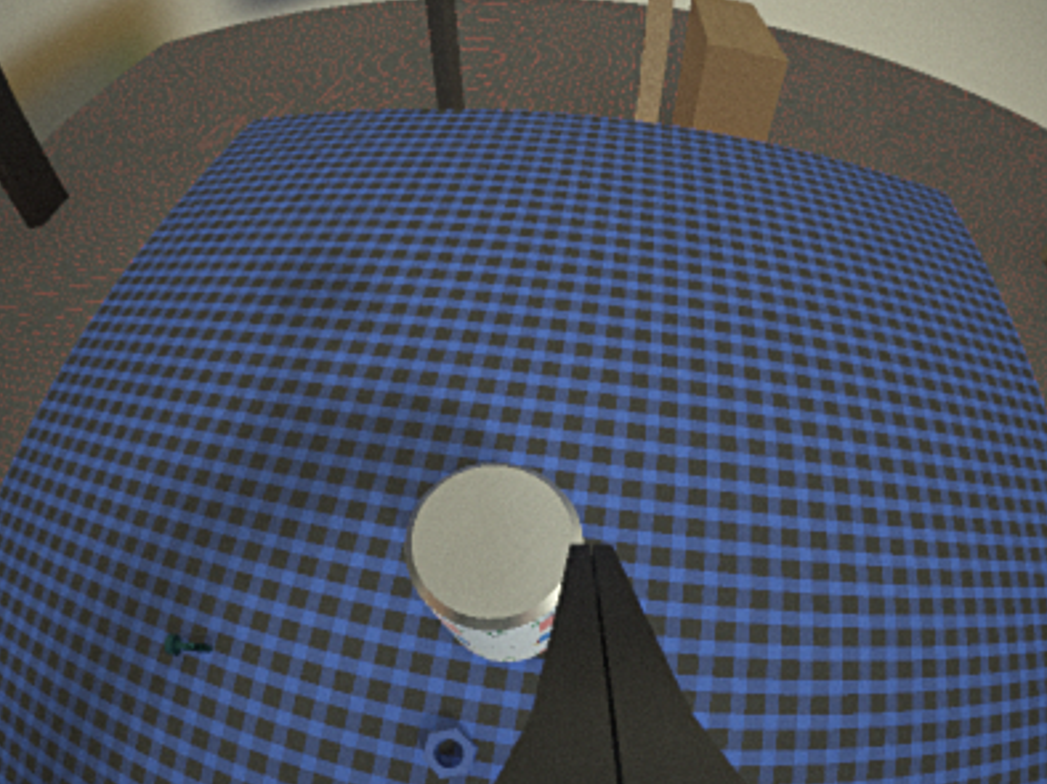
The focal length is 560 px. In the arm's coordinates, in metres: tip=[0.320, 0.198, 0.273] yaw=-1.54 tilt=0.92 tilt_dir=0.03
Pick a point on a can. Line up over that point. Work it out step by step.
Can: at (492, 556)
Spot straight below the gripper: (562, 655)
Error right in the picture ≈ -0.032 m
Error up in the picture ≈ 0.024 m
Picture right, in the arm's axes = (cos(yaw), sin(yaw)) = (cos(-1.54), sin(-1.54)) = (0.031, -1.000)
Picture up, in the arm's axes = (-sin(yaw), cos(yaw)) = (1.000, 0.031)
Move = error right · picture right + error up · picture up = -0.032 · (0.031, -1.000) + 0.024 · (1.000, 0.031) = (0.023, 0.033) m
New position = tip + move = (0.320, 0.198) + (0.023, 0.033) = (0.343, 0.231) m
Distance to move = √(0.023² + 0.033²) = 0.040 m
Already lined up (within 0.02 m)? 0.040 ≥ 0.02, so no
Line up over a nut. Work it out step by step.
Nut: at (434, 753)
Spot straight below the gripper: (562, 655)
Error right in the picture ≈ -0.068 m
Error up in the picture ≈ -0.060 m
Picture right, in the arm's axes = (cos(yaw), sin(yaw)) = (cos(-1.54), sin(-1.54)) = (0.031, -1.000)
Picture up, in the arm's axes = (-sin(yaw), cos(yaw)) = (1.000, 0.031)
Move = error right · picture right + error up · picture up = -0.068 · (0.031, -1.000) + (-0.060) · (1.000, 0.031) = (-0.062, 0.066) m
New position = tip + move = (0.320, 0.198) + (-0.062, 0.066) = (0.258, 0.264) m
Distance to move = √((-0.062)² + 0.066²) = 0.091 m
Already lined up (within 0.02 m)? 0.091 ≥ 0.02, so no
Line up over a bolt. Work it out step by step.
Bolt: at (184, 647)
Spot straight below the gripper: (562, 655)
Error right in the picture ≈ -0.236 m
Error up in the picture ≈ -0.022 m
Picture right, in the arm's axes = (cos(yaw), sin(yaw)) = (cos(-1.54), sin(-1.54)) = (0.031, -1.000)
Picture up, in the arm's axes = (-sin(yaw), cos(yaw)) = (1.000, 0.031)
Move = error right · picture right + error up · picture up = -0.236 · (0.031, -1.000) + (-0.022) · (1.000, 0.031) = (-0.029, 0.235) m
New position = tip + move = (0.320, 0.198) + (-0.029, 0.235) = (0.291, 0.433) m
Distance to move = √((-0.029)² + 0.235²) = 0.237 m
Already lined up (within 0.02 m)? 0.237 ≥ 0.02, so no
